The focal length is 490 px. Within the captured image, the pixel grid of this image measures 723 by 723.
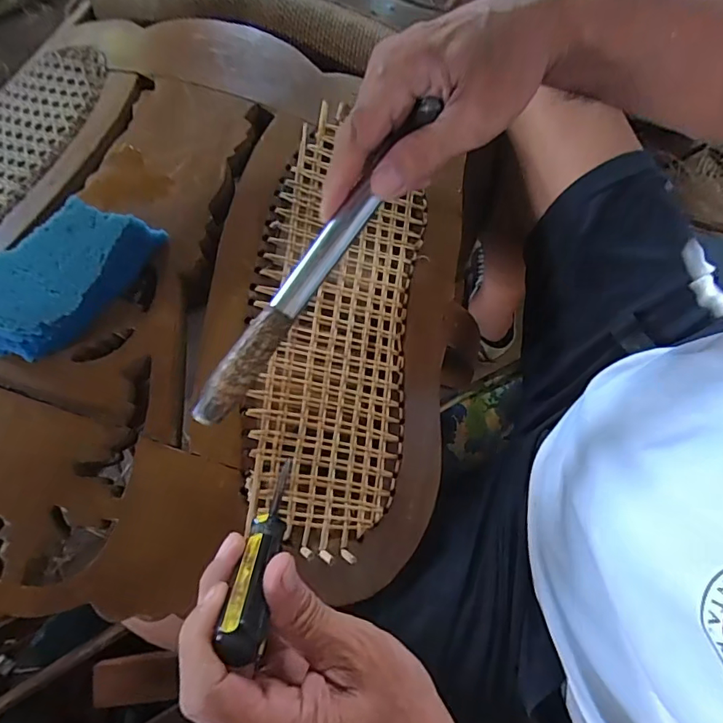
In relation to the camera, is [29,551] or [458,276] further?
[458,276]

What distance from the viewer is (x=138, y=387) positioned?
1.214 ft

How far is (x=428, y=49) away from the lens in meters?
0.241

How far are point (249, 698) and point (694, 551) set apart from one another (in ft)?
0.645

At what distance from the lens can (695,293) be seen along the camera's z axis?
0.447m

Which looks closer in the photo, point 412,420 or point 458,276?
point 412,420

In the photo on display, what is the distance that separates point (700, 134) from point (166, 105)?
1.373 feet

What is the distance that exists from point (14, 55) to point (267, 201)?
3.433 feet

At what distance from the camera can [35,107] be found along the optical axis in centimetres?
45.5

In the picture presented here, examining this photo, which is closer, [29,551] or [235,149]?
[29,551]

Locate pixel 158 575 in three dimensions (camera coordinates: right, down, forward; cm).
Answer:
(-13.6, 14.3, 32.9)

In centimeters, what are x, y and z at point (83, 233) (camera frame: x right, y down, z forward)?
(-18.9, -8.6, 33.3)

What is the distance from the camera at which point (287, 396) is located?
0.380 m

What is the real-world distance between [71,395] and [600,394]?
0.378 meters

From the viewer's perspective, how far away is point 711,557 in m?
0.202

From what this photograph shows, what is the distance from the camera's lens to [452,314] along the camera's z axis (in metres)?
0.456

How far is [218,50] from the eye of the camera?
44.9 centimetres

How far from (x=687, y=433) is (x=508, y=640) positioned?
20.4cm

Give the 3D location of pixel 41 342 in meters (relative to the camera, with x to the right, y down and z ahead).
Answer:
(-0.219, -0.013, 0.336)

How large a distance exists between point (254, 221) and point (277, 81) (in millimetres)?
146

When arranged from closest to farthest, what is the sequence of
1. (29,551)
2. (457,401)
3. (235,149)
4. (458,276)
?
1. (29,551)
2. (235,149)
3. (457,401)
4. (458,276)

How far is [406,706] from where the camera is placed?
0.223 m

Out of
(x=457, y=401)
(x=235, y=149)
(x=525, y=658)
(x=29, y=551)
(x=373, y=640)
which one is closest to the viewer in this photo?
(x=373, y=640)
